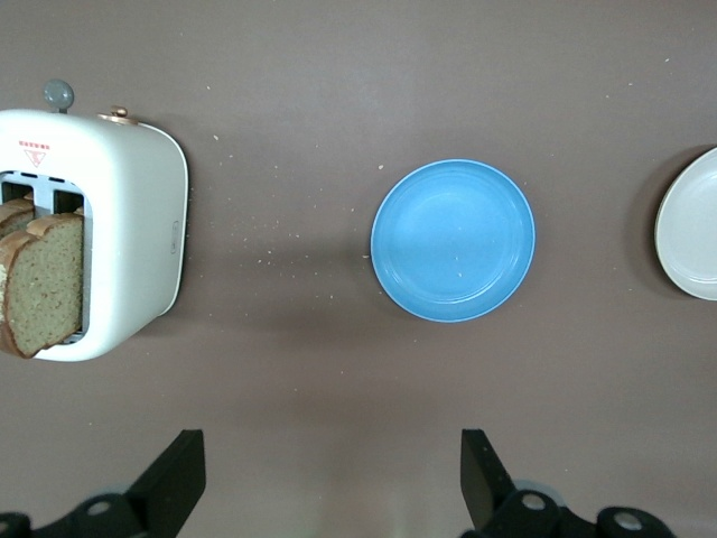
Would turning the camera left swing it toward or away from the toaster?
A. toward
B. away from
A. toward
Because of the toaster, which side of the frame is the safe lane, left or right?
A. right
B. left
A. right
